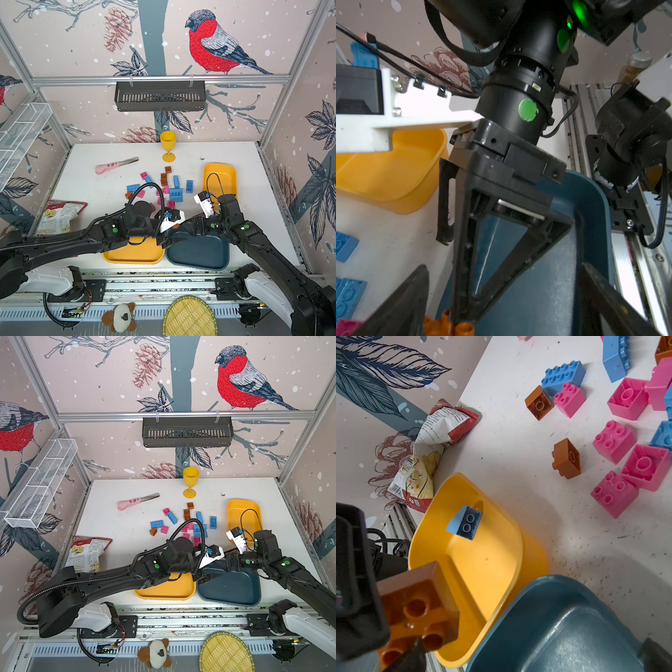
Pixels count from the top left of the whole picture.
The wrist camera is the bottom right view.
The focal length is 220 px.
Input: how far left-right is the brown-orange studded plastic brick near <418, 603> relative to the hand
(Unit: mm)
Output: Left: 50 millimetres.
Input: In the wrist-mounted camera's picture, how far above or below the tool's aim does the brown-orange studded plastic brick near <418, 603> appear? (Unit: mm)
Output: Up: 17 millimetres.
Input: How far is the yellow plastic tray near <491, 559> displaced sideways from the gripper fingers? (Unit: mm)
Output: Left: 62 millimetres.
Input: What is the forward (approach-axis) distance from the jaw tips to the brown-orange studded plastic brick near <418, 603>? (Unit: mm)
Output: 11 millimetres.
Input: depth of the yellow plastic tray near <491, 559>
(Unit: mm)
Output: 325 millimetres.
